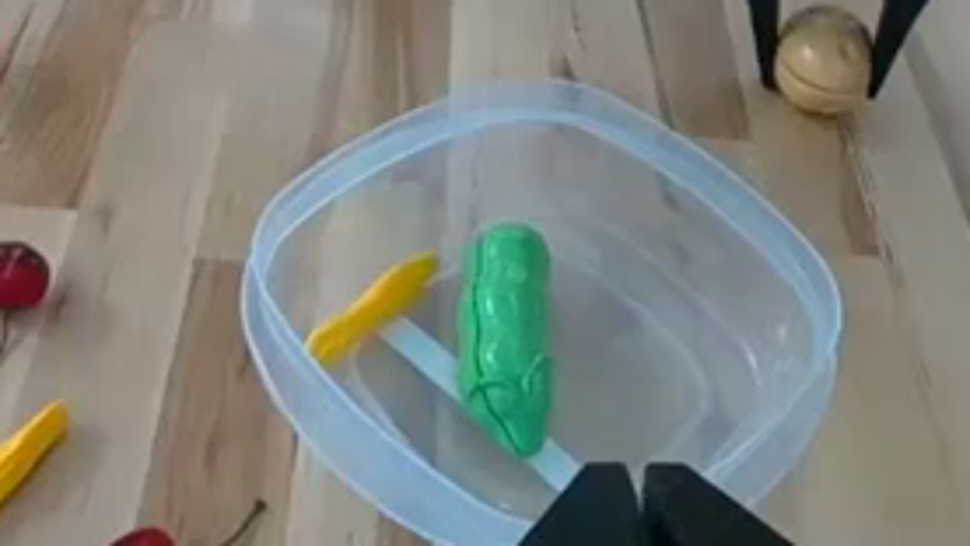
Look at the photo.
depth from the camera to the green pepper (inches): 15.4
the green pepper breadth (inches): 1.1
